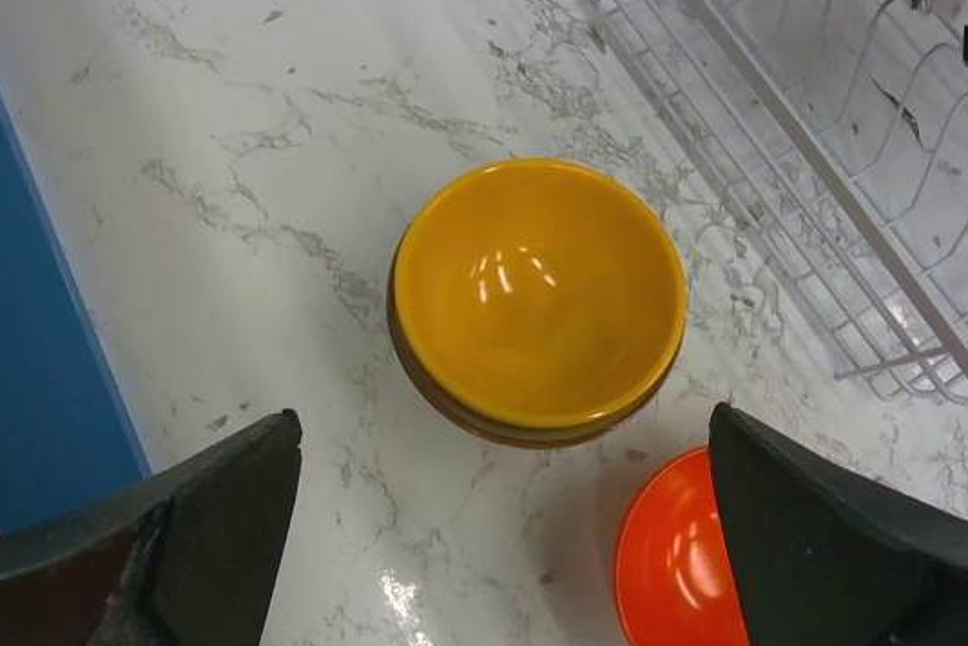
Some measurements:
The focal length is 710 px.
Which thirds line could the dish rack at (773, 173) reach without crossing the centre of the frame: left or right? right
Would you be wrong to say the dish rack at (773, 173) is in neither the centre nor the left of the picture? no
